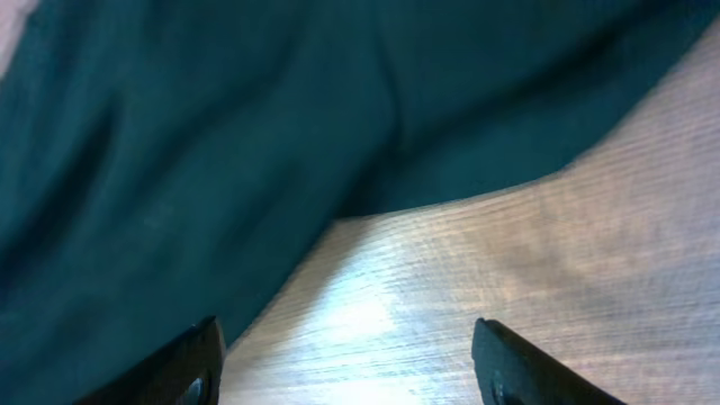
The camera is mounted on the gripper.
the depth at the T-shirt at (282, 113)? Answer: Its depth is about 18.3 centimeters.
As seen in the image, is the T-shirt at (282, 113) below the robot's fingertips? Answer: No.
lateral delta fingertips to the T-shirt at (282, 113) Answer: 3.8 centimeters left or so.
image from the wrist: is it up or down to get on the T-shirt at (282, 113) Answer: The answer is up.
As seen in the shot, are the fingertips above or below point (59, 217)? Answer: The fingertips appear below point (59, 217) in the shot.
